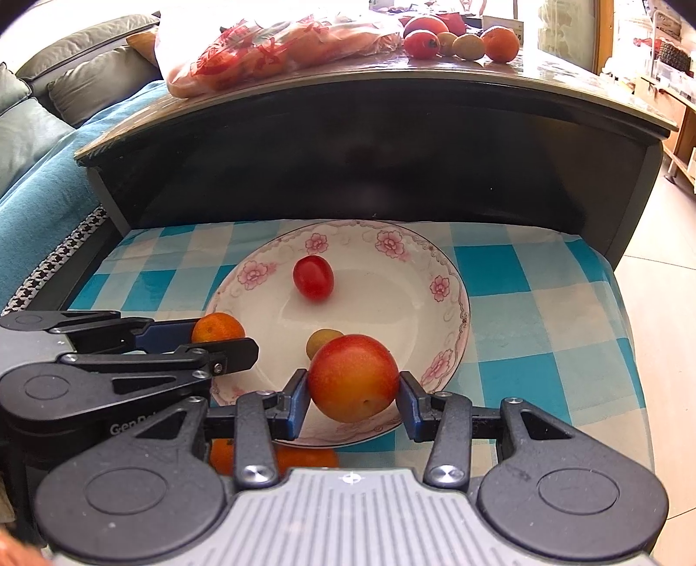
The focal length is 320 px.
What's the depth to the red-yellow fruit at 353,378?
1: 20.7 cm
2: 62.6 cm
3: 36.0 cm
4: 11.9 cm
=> 4: 11.9 cm
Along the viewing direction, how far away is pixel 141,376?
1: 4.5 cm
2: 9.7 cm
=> 2: 9.7 cm
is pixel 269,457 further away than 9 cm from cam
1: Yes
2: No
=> 2: No
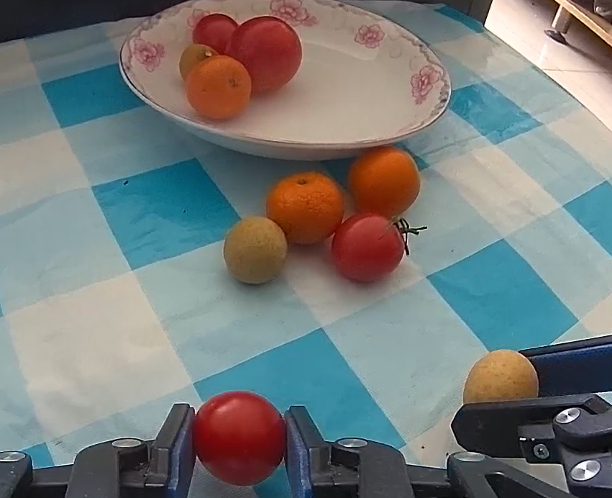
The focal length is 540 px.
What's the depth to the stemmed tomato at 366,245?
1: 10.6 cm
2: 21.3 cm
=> 2: 21.3 cm
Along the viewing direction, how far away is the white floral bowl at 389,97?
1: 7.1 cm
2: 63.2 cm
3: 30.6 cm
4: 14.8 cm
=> 3: 30.6 cm
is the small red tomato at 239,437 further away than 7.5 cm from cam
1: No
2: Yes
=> 2: Yes
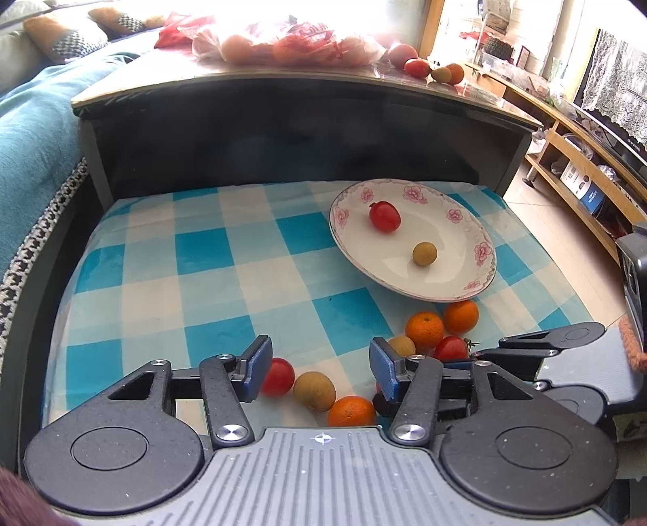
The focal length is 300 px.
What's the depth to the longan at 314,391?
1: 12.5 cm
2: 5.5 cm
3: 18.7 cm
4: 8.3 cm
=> 3: 18.7 cm
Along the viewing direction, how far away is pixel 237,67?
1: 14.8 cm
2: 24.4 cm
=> 2: 24.4 cm
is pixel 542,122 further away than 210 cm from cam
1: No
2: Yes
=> 1: No
